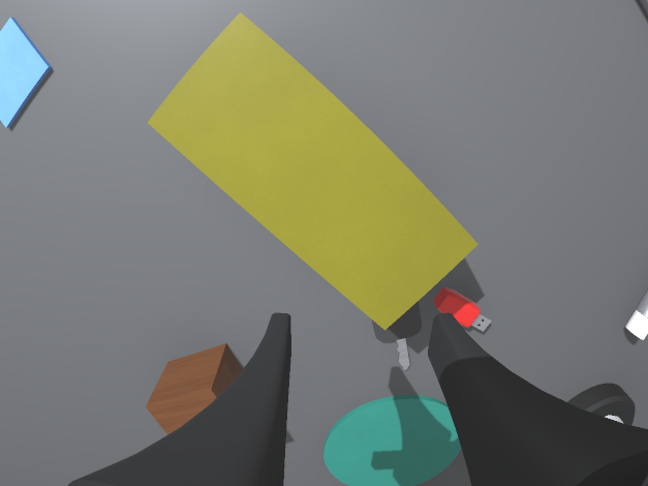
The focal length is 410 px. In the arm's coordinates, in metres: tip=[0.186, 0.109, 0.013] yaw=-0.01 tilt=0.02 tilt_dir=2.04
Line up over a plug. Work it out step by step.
Plug: pixel (461, 308)
Spot straight below the gripper: (350, 273)
Error right in the image ≈ 0.067 m
Error up in the image ≈ -0.040 m
Image right, in the arm's axes = (cos(yaw), sin(yaw)) = (cos(-0.01), sin(-0.01)) = (1.000, -0.010)
Image up, in the arm's axes = (-sin(yaw), cos(yaw)) = (0.010, 1.000)
Move = error right × image right + error up × image up = 0.067 × (1.000, -0.010) + (-0.040) × (0.010, 1.000) = (0.067, -0.041) m
Target = tip + move = (0.186, 0.109) + (0.067, -0.041) = (0.253, 0.068) m
Length of the move = √(0.067² + (-0.041)²) = 0.079 m
Lined up already (within 0.02 m)? 0.079 ≥ 0.02, so no
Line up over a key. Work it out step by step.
Key: pixel (401, 332)
Spot straight below the gripper: (350, 273)
Error right in the image ≈ 0.039 m
Error up in the image ≈ -0.062 m
Image right, in the arm's axes = (cos(yaw), sin(yaw)) = (cos(-0.01), sin(-0.01)) = (1.000, -0.010)
Image up, in the arm's axes = (-sin(yaw), cos(yaw)) = (0.010, 1.000)
Move = error right × image right + error up × image up = 0.039 × (1.000, -0.010) + (-0.062) × (0.010, 1.000) = (0.038, -0.062) m
Target = tip + move = (0.186, 0.109) + (0.038, -0.062) = (0.224, 0.047) m
Length of the move = √(0.038² + (-0.062)²) = 0.073 m
Lined up already (within 0.02 m)? 0.073 ≥ 0.02, so no
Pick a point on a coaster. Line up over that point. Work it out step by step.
Coaster: pixel (392, 443)
Spot straight below the gripper: (350, 273)
Error right in the image ≈ 0.045 m
Error up in the image ≈ -0.154 m
Image right, in the arm's axes = (cos(yaw), sin(yaw)) = (cos(-0.01), sin(-0.01)) = (1.000, -0.010)
Image up, in the arm's axes = (-sin(yaw), cos(yaw)) = (0.010, 1.000)
Move = error right × image right + error up × image up = 0.045 × (1.000, -0.010) + (-0.154) × (0.010, 1.000) = (0.043, -0.154) m
Target = tip + move = (0.186, 0.109) + (0.043, -0.154) = (0.229, -0.045) m
Length of the move = √(0.043² + (-0.154)²) = 0.160 m
Lined up already (within 0.02 m)? 0.160 ≥ 0.02, so no
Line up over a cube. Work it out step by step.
Cube: pixel (191, 386)
Spot straight below the gripper: (350, 273)
Error right in the image ≈ -0.076 m
Error up in the image ≈ -0.079 m
Image right, in the arm's axes = (cos(yaw), sin(yaw)) = (cos(-0.01), sin(-0.01)) = (1.000, -0.010)
Image up, in the arm's axes = (-sin(yaw), cos(yaw)) = (0.010, 1.000)
Move = error right × image right + error up × image up = -0.076 × (1.000, -0.010) + (-0.079) × (0.010, 1.000) = (-0.077, -0.078) m
Target = tip + move = (0.186, 0.109) + (-0.077, -0.078) = (0.109, 0.031) m
Length of the move = √((-0.077)² + (-0.078)²) = 0.110 m
Lined up already (within 0.02 m)? 0.110 ≥ 0.02, so no
